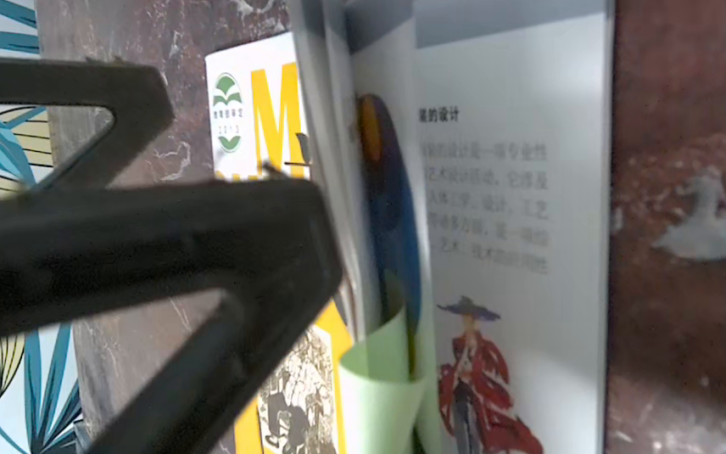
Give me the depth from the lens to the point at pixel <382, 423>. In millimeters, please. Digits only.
82
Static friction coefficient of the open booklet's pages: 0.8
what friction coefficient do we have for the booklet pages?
0.8
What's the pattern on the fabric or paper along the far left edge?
Blue and yellow leaf shapes with dark lines
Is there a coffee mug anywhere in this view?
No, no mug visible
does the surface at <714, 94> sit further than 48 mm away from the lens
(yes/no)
yes
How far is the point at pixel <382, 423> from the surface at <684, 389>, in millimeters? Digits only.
59
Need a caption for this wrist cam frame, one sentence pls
A black gripper hovers over a booklet with Chinese text lying open on a reddish-brown surface.
